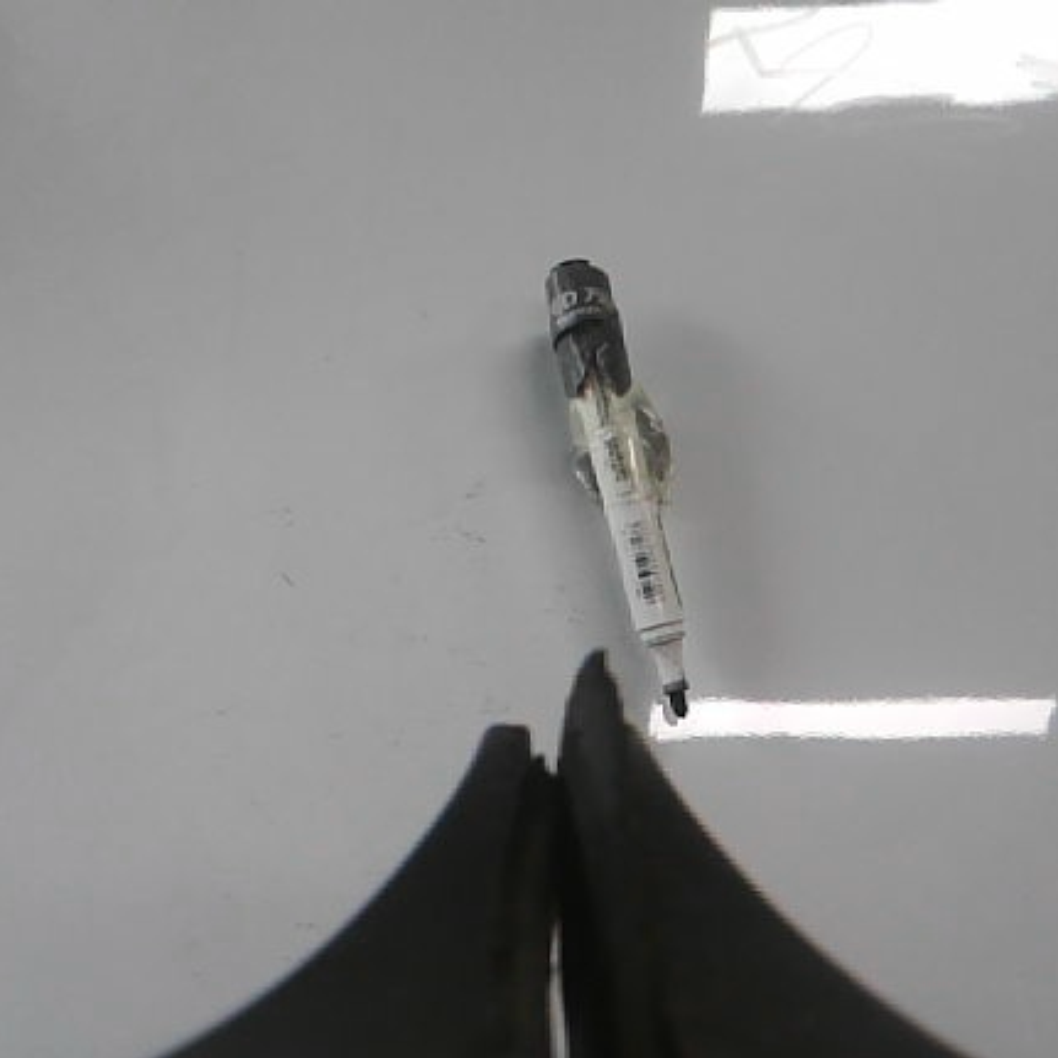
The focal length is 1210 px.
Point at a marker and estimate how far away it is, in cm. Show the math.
Position in the image: (619, 479)
Opposite edges: (553, 266), (684, 624)
Apparent size = sqrt((684 - 553)^2 + (624 - 266)^2) = 381 px
Real size: about 11.1 cm
Distance from the camera = focal length * real size / apparent size = 1210 * 11.1 / 381 = 35.3 cm
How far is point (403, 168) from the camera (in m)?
0.390
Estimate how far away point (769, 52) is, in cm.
40.0
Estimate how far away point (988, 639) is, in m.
0.359
